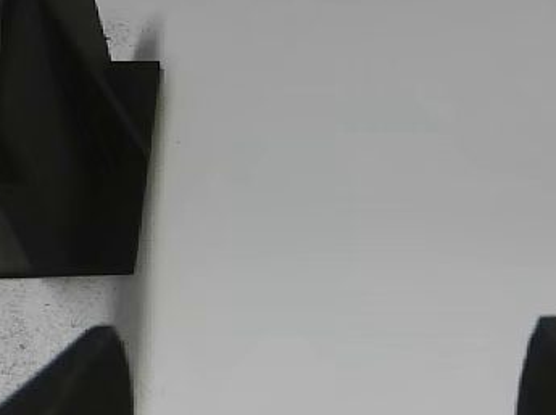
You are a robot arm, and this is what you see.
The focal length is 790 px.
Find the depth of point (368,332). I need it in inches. 15.2
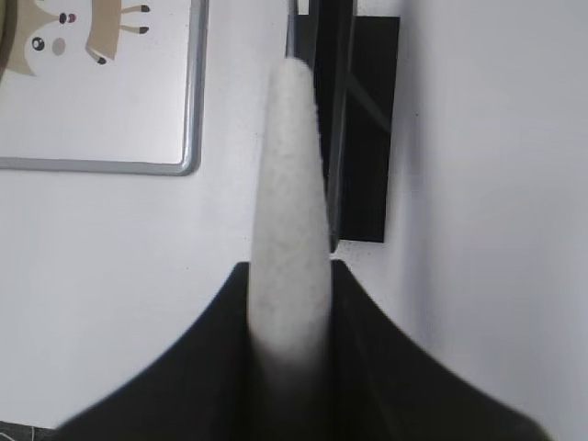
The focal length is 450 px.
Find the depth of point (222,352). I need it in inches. 3.1
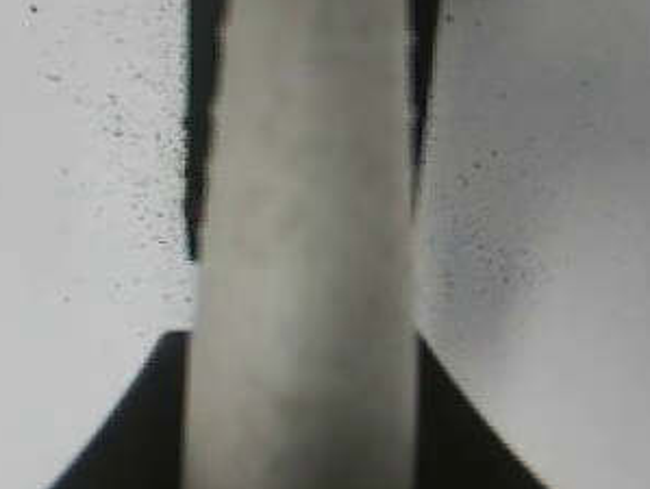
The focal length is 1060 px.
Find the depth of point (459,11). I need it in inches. 8.2
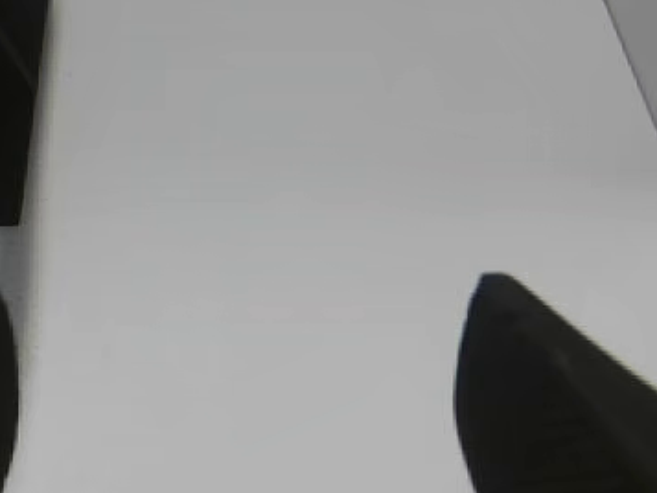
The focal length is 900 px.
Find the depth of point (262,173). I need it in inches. 16.7
